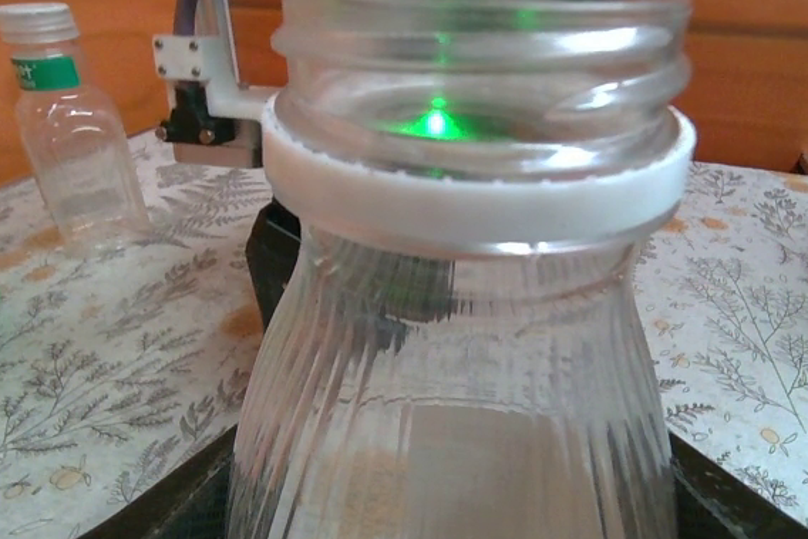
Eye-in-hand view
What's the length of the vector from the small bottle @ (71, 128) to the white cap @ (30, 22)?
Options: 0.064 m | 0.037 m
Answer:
0.064 m
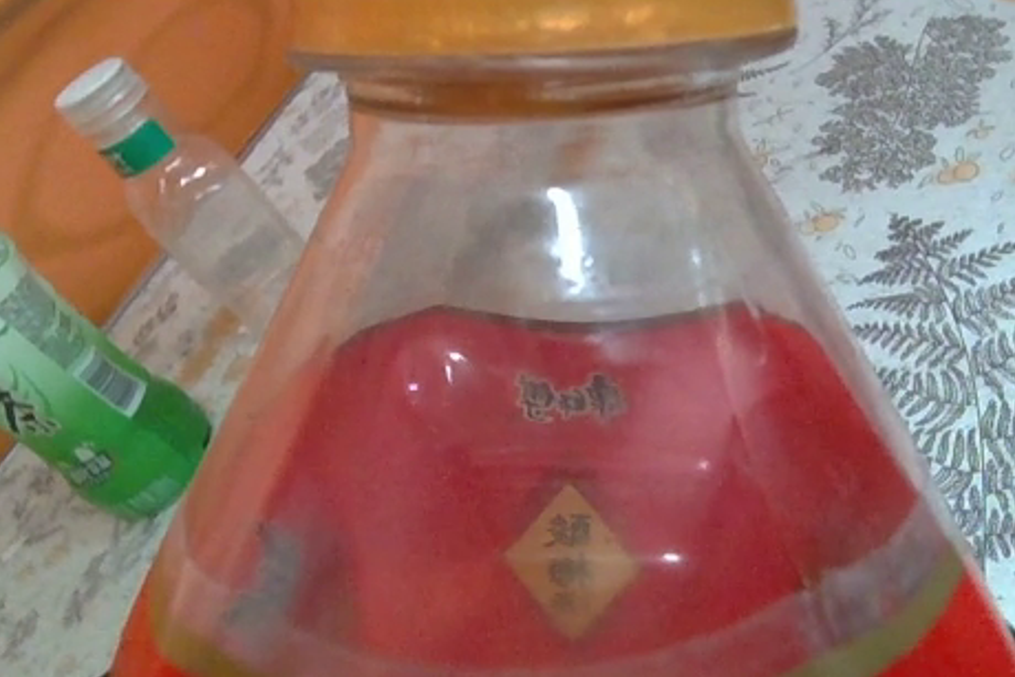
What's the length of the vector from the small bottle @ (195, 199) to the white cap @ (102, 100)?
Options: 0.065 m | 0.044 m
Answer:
0.065 m
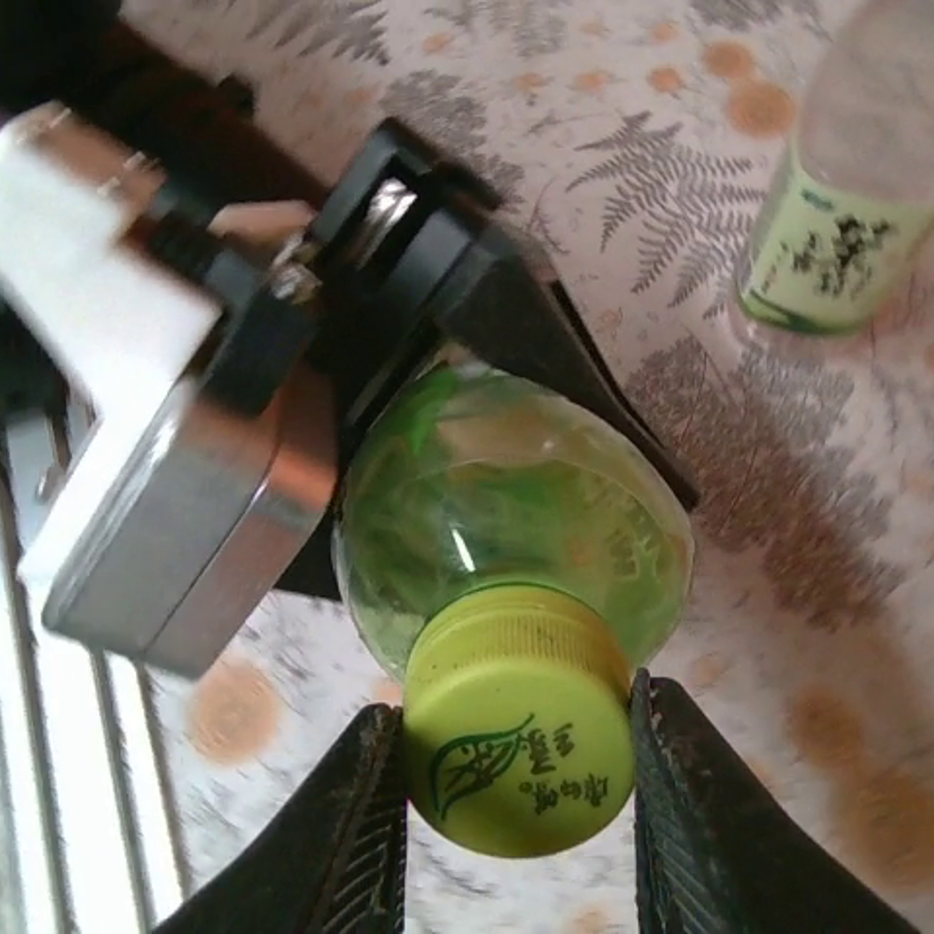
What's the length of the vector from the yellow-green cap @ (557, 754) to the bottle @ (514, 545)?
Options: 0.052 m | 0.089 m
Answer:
0.052 m
